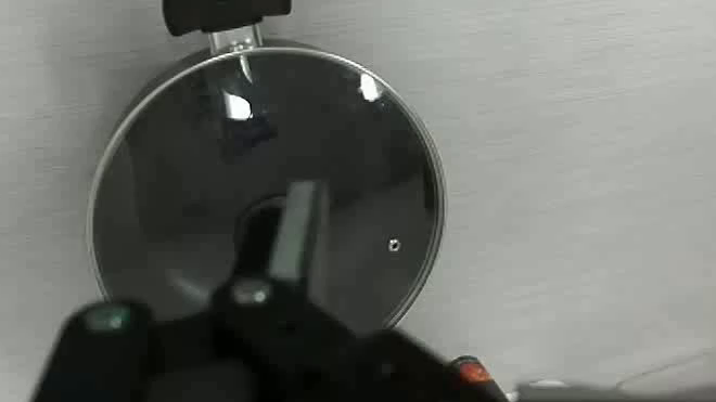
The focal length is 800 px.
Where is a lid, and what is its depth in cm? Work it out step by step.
Position in the image: (272, 117)
Endpoints: (101, 167), (441, 187)
Size in pixels = √((441 − 101)² + (187 − 167)²) = 341 px
Real size ≈ 23.2 cm
Depth = focal length × real size / size in pixels = 800 × 23.2 / 341 = 54.4 cm
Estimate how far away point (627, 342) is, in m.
0.788
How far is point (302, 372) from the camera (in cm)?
9.7
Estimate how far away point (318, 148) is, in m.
0.562
